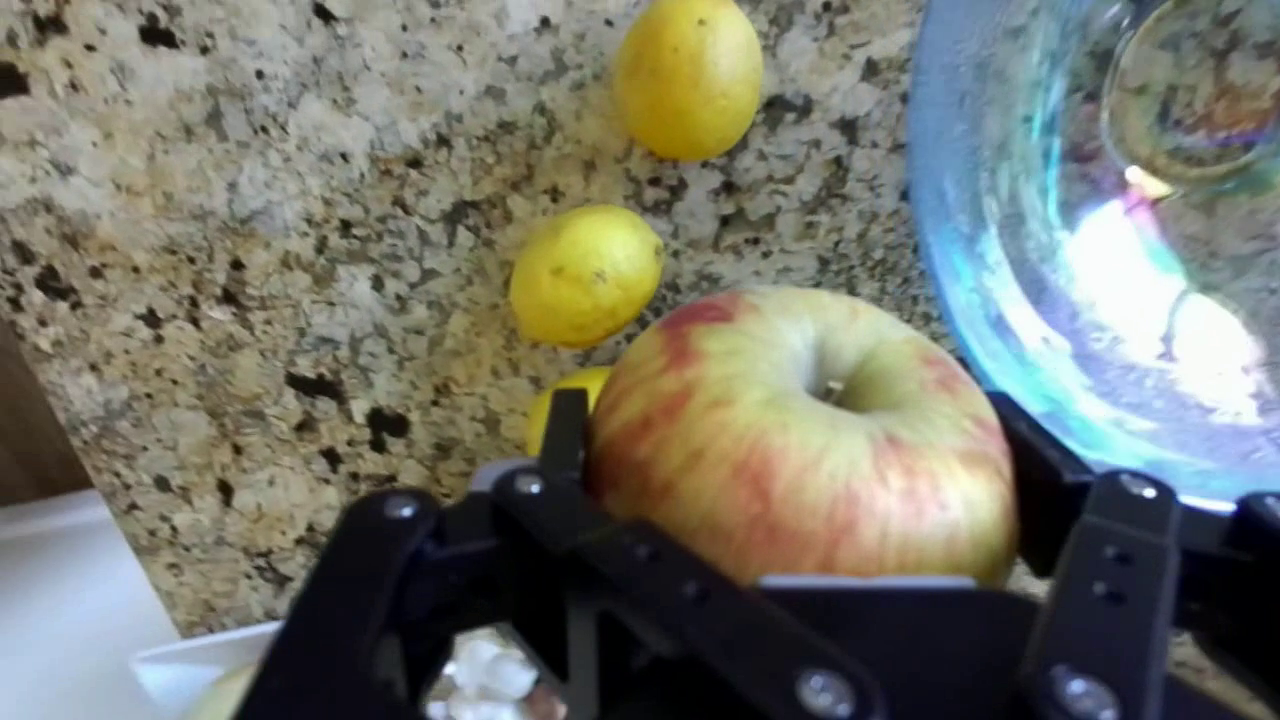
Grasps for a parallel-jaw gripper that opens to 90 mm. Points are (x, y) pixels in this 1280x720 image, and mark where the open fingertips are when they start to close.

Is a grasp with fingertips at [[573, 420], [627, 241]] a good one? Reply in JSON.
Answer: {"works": false, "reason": "finger_hits_object"}

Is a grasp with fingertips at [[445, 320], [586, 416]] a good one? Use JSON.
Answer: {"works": false, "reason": "misses"}

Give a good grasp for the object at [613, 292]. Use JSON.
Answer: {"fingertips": [[509, 225], [665, 317]]}

